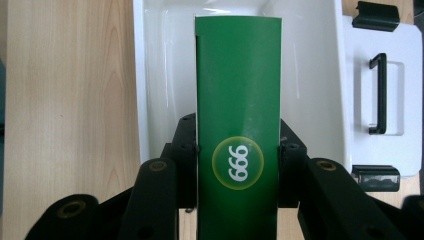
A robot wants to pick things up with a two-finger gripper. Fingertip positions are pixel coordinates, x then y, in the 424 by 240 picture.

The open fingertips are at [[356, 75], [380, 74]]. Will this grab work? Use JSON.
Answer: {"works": true}

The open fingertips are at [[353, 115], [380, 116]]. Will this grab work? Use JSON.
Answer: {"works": true}

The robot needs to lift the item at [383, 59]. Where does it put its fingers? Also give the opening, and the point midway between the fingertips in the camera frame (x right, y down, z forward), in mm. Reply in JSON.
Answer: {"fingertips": [[360, 79], [375, 81]], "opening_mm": 23, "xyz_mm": [215, -54, 296]}

